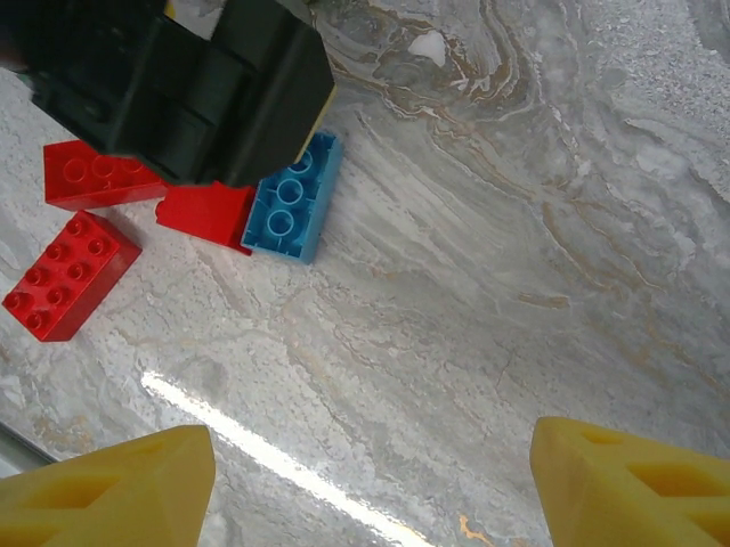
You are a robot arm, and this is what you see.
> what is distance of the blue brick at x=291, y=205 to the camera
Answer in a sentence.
The blue brick at x=291, y=205 appears at a camera distance of 21.7 cm.
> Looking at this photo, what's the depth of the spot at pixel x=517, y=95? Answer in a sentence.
Relative to the camera, the spot at pixel x=517, y=95 sits at a depth of 23.4 cm.
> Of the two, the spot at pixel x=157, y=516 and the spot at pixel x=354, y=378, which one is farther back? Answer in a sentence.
Of the spot at pixel x=157, y=516 and the spot at pixel x=354, y=378, the more distant from the viewpoint is the spot at pixel x=354, y=378.
